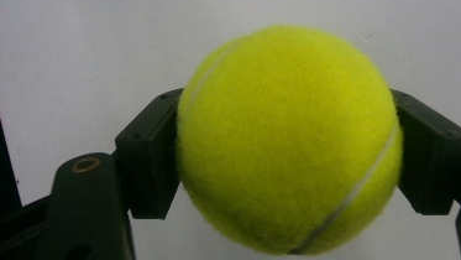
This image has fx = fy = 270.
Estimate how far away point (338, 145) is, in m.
0.064
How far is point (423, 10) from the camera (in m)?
0.166
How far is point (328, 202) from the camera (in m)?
0.063
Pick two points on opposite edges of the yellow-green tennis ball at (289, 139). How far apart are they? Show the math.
Actual size ≈ 6.3 cm
Opposite edges: (178, 139), (401, 139)
Size in the image = 401 - 178 = 223 px
